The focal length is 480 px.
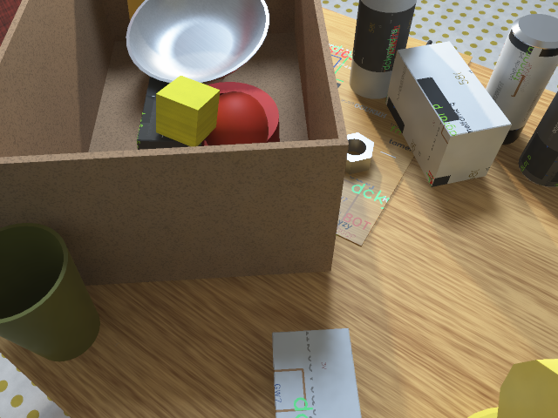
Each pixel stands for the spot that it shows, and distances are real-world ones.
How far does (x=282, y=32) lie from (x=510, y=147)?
0.334 m

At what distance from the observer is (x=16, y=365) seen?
40.6 cm

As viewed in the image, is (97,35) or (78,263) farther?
(97,35)

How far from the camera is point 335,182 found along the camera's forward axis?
0.343m

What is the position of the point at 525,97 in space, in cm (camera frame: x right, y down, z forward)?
(24.6, -11.2, 48.0)

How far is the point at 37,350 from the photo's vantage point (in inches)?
14.65

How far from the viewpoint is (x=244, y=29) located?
1.535 ft

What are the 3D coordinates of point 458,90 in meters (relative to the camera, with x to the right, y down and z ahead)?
(0.179, -0.119, 0.480)

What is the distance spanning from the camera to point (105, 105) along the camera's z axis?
586 millimetres

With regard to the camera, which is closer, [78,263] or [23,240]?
[23,240]

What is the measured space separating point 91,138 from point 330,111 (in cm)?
32.4

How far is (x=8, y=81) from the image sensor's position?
1.245 feet

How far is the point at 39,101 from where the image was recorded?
0.431 metres

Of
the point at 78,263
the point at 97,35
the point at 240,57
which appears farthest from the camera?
the point at 97,35

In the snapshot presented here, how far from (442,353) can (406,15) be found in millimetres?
339

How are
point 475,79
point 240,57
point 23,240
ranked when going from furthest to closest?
1. point 475,79
2. point 240,57
3. point 23,240

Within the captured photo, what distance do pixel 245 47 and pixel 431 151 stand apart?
0.697 feet

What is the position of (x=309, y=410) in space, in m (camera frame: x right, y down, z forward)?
(0.023, 0.148, 0.351)

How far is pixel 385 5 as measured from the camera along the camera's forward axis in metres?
0.489

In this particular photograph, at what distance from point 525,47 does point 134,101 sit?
43.0cm

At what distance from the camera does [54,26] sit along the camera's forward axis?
0.471m
